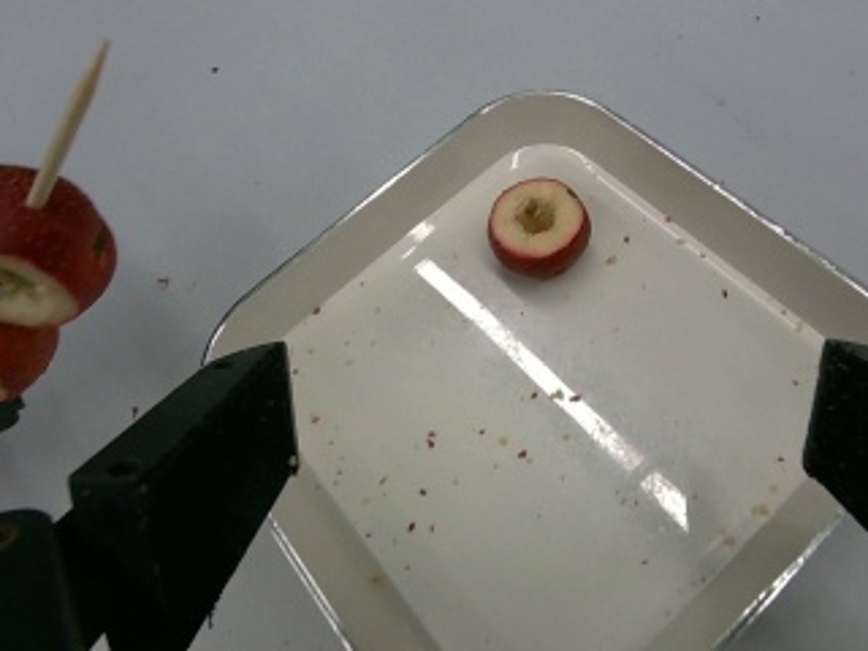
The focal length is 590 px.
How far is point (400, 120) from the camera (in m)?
0.22
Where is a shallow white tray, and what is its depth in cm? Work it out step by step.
Position in the image: (549, 495)
Opposite edges: (317, 600), (783, 232)
Span in pixels = sqrt((783 - 317)**2 + (600 - 232)**2) = 594 px
True span ~ 15.4 cm
Depth = focal length * true span / span in pixels = 590 * 15.4 / 594 = 15.3 cm
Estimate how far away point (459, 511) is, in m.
0.16
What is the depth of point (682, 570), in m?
0.14
